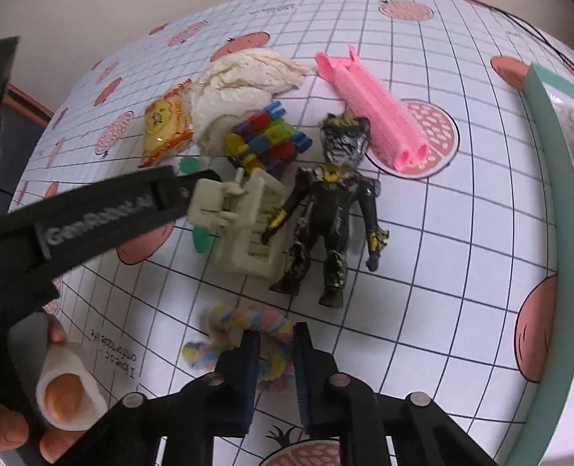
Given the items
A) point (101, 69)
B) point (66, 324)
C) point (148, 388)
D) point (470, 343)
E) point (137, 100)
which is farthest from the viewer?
point (101, 69)

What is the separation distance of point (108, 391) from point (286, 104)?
0.256 m

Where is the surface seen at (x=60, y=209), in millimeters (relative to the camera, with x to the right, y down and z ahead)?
(-49, -7, 41)

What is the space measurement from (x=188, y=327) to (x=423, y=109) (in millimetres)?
201

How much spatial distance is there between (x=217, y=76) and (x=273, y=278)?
13.5 centimetres

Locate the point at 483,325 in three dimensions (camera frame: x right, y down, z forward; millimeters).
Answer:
(96, 41, 96)

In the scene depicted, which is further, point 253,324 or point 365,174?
point 365,174

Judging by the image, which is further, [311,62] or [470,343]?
[311,62]

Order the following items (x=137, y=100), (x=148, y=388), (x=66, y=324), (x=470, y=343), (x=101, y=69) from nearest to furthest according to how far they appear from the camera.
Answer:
(x=470, y=343)
(x=148, y=388)
(x=66, y=324)
(x=137, y=100)
(x=101, y=69)

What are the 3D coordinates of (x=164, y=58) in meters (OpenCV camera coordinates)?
(-0.166, -0.253, 0.285)

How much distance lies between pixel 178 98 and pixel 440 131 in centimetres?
19.9

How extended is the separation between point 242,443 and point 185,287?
9.8 centimetres

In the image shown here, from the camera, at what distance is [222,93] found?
0.445 ft

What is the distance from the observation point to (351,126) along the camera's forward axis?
11.4cm

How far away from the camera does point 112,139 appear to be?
246 millimetres

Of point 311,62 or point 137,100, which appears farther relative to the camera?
point 137,100

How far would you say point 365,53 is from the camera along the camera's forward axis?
0.174 m

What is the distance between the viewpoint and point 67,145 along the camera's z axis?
317 mm

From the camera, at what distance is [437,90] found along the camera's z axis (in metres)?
0.145

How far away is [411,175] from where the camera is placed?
132 millimetres

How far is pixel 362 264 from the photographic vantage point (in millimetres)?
124

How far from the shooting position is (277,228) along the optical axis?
0.124m

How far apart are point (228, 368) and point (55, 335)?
0.067 metres
